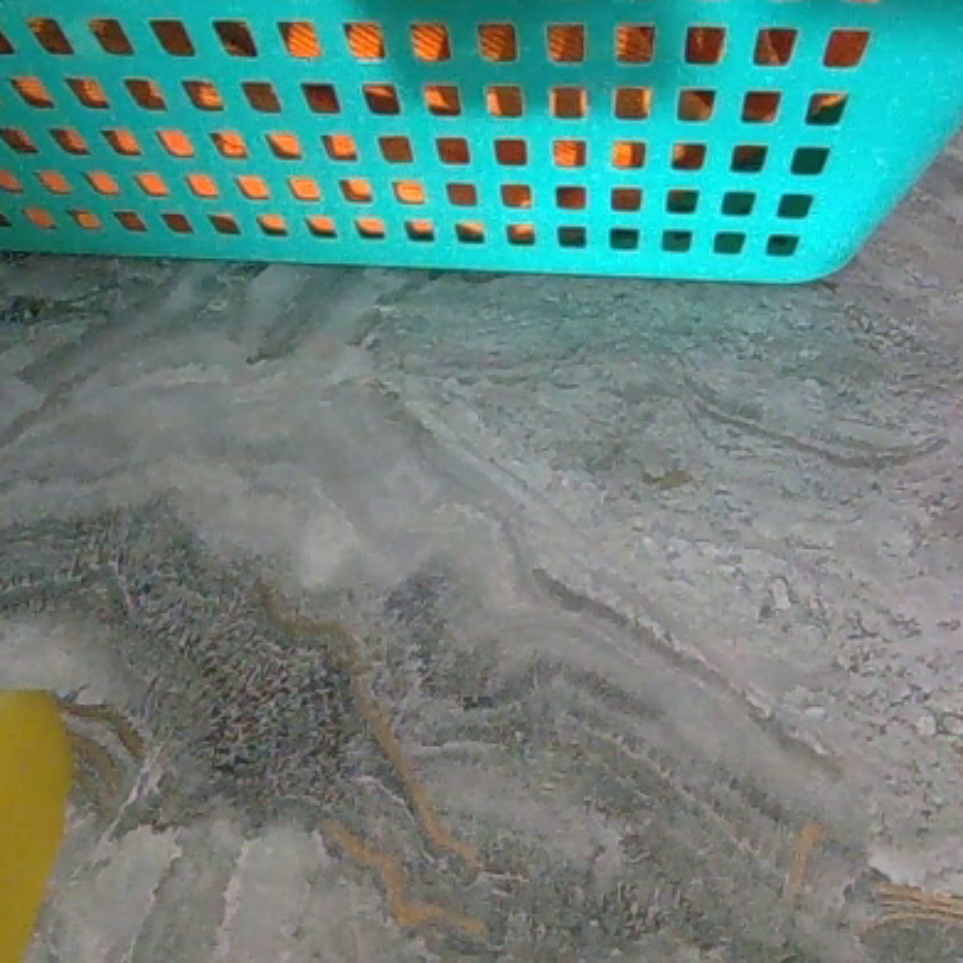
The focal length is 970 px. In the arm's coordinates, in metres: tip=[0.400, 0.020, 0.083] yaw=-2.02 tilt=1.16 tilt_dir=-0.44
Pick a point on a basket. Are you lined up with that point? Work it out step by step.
Basket: at (464, 104)
Going straight down, the gripper lands at: (546, 896)
Error right in the image ≈ -0.011 m
Error up in the image ≈ 0.107 m
Image right, in the arm's axes = (cos(yaw), sin(yaw)) = (cos(-2.02), sin(-2.02)) = (-0.434, -0.901)
Image up, in the arm's axes = (-sin(yaw), cos(yaw)) = (0.901, -0.434)
Move = error right × image right + error up × image up = -0.011 × (-0.434, -0.901) + 0.107 × (0.901, -0.434) = (0.101, -0.037) m
Target = tip + move = (0.400, 0.020) + (0.101, -0.037) = (0.501, -0.017) m
Distance to move = √(0.101² + (-0.037)²) = 0.108 m
Lined up (within 0.02 m)? 0.108 ≥ 0.02, so no
